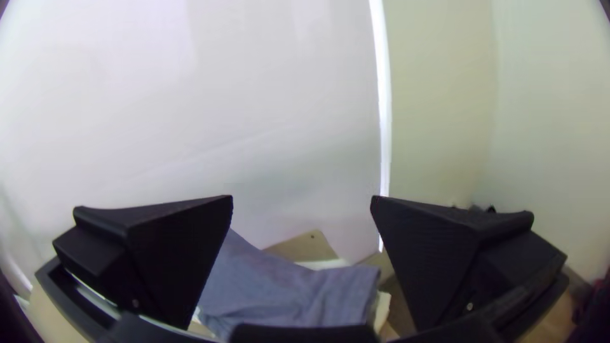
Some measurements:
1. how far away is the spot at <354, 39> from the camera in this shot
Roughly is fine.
45 cm
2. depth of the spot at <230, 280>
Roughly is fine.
27 cm
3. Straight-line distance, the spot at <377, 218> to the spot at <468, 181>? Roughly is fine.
121 cm
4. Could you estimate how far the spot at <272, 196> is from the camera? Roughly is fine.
50 cm
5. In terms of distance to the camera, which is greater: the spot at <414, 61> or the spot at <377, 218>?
The spot at <414, 61>
